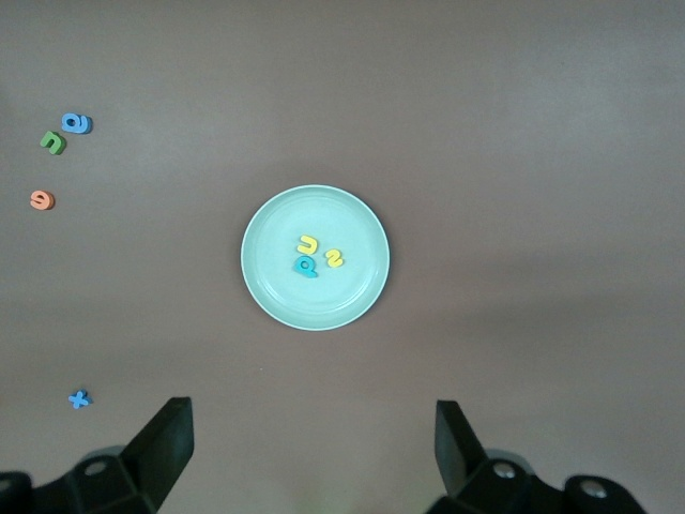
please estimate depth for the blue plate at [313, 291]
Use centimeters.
About 58.1 centimeters.

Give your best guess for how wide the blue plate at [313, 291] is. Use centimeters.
About 19.8 centimeters.

